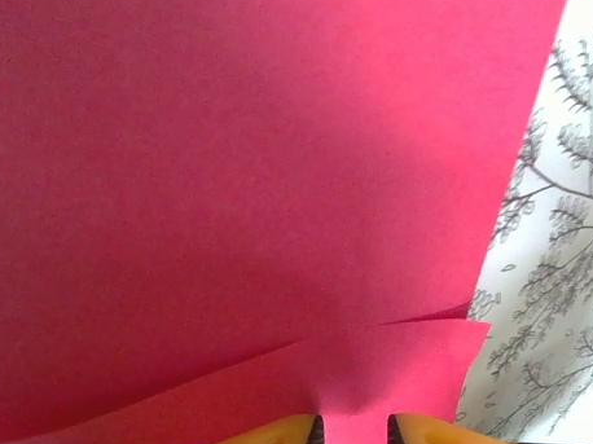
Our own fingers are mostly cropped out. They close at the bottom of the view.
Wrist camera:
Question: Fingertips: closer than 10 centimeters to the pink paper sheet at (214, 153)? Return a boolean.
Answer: true

